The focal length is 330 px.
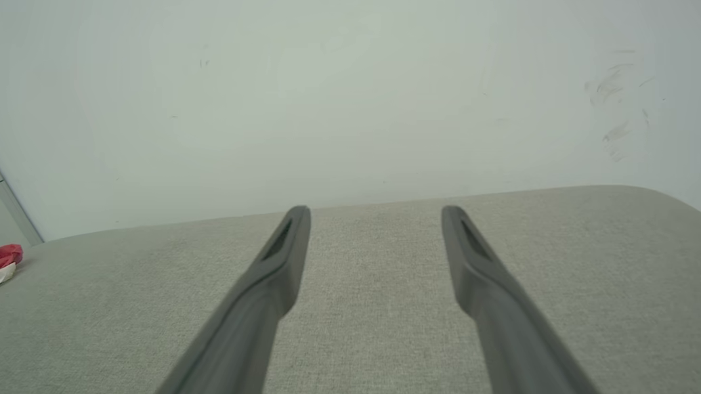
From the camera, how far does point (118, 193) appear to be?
2.677 ft

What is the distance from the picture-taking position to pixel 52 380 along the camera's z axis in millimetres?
286

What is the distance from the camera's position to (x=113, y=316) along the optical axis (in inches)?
13.74

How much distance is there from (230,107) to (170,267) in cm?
37.3

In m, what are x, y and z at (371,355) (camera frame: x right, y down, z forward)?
(0.016, 0.121, 0.248)

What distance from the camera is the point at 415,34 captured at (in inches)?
22.41

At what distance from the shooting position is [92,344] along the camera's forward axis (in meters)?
0.32

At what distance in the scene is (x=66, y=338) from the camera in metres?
0.33

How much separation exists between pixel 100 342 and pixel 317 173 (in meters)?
0.46

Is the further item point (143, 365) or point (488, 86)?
point (488, 86)

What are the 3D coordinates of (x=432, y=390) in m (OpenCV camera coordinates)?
(0.055, 0.131, 0.217)

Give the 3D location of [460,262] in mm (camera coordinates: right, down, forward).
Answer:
(28, 17, 82)

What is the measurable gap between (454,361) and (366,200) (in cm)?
49.6

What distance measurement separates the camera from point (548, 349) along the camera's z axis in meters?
0.06

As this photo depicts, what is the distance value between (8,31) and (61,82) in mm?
150

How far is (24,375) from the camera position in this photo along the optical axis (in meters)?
0.30

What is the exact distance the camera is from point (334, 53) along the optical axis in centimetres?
60.5

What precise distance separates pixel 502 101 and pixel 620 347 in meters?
0.47

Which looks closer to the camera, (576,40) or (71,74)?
(576,40)

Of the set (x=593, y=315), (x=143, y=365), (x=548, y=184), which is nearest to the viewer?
(x=593, y=315)

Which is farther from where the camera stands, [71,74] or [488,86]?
[71,74]

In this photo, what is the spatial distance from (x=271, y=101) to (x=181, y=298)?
425 millimetres

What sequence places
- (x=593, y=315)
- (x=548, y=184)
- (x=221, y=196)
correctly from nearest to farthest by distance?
(x=593, y=315) → (x=548, y=184) → (x=221, y=196)
